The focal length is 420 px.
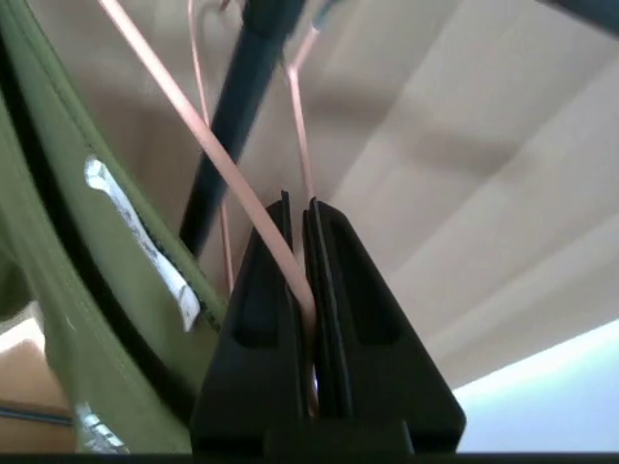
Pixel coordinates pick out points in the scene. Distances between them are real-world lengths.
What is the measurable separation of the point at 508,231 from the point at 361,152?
298 millimetres

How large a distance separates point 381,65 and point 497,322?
0.662 metres

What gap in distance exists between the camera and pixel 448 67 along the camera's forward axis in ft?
1.670

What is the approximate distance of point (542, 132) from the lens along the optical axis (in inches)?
22.68

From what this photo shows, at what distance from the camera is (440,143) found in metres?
0.601

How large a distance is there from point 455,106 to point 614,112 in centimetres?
18.5

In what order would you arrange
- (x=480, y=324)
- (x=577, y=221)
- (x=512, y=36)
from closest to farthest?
(x=512, y=36), (x=577, y=221), (x=480, y=324)

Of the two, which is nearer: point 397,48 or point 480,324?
point 397,48

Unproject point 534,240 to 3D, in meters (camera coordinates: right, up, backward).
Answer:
(0.370, -0.014, -0.727)

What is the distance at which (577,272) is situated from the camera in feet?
2.504

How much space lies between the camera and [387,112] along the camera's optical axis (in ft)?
1.830

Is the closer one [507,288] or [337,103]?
[337,103]

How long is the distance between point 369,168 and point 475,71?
189mm

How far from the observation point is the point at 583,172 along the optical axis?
614 mm

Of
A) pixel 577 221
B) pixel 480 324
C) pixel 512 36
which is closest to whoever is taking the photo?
pixel 512 36

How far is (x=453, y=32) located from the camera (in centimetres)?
47.3

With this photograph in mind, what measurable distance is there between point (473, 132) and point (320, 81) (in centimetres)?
22.6

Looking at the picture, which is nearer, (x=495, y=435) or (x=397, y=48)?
(x=397, y=48)

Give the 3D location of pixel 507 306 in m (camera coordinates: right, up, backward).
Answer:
(0.395, -0.149, -0.876)

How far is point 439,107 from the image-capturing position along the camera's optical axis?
55.5 centimetres

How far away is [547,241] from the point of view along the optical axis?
0.724 meters

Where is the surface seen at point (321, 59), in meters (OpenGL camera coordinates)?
(0.013, 0.196, -0.479)

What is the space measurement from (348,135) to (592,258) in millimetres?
473
